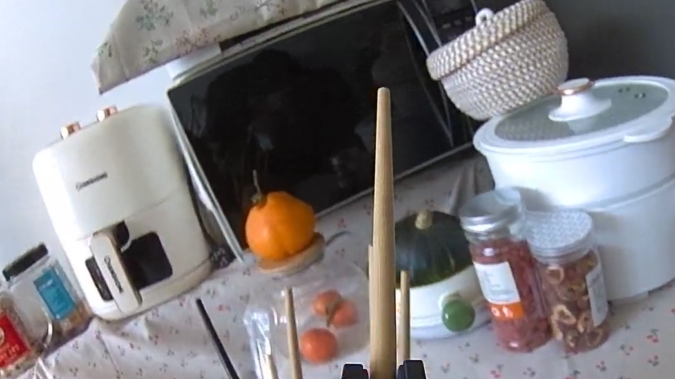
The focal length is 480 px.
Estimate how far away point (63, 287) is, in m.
0.653
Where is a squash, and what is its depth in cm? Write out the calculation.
Position in the image: (278, 224)
Opposite edges: (247, 215), (314, 227)
Apparent span = sqrt((314 - 247)^2 + (227 - 215)^2) = 68 px
Physical span ≈ 7.7 cm
Distance from the camera = focal length * physical span / apparent span = 480 * 7.7 / 68 = 54.4 cm
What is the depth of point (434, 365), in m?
0.482
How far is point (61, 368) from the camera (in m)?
0.617
